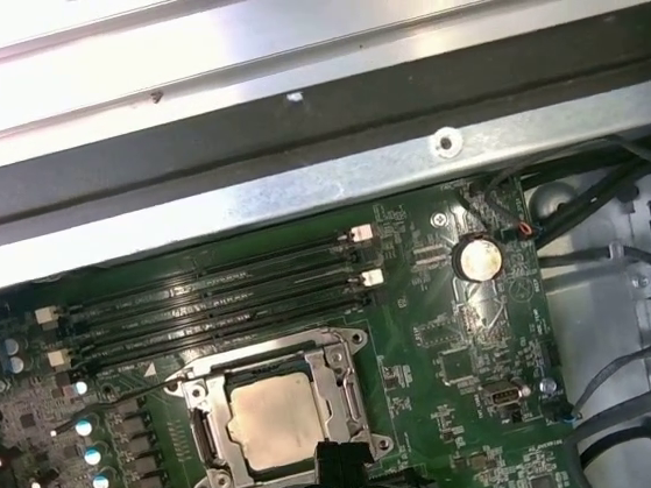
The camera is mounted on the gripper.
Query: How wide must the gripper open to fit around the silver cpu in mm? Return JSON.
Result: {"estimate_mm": 45}
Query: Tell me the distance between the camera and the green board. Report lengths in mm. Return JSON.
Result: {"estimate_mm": 232}
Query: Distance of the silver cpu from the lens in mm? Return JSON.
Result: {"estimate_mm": 224}
